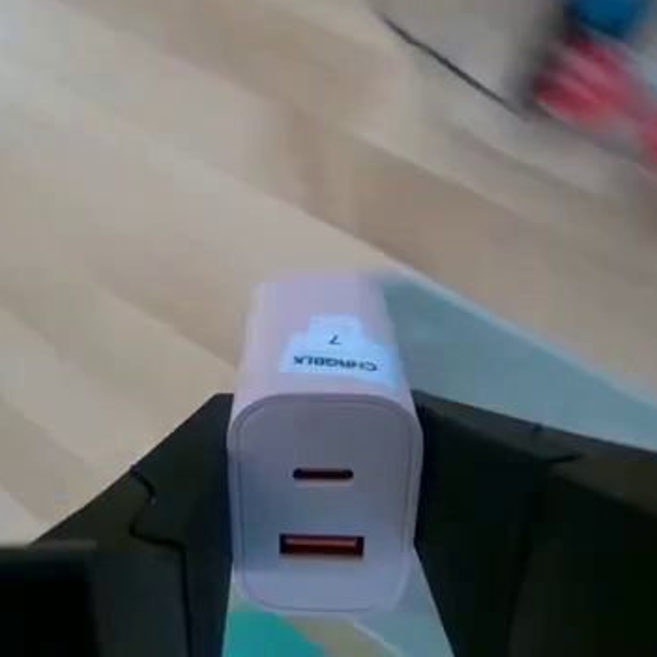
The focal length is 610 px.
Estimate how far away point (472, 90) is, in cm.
30.9
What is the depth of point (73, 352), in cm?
36.9
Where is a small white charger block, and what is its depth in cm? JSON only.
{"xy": [324, 435], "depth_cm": 8.3}
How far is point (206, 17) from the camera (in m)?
0.359
